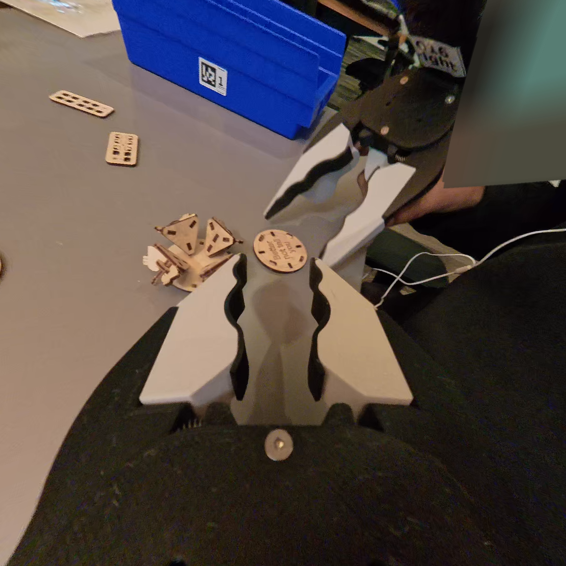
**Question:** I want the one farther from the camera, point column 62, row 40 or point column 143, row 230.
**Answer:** point column 62, row 40

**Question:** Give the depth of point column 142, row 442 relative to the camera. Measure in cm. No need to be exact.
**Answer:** about 5 cm

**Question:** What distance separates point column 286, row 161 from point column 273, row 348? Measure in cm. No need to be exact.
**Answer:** about 26 cm

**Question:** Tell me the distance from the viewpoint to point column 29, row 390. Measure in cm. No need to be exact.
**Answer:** about 13 cm

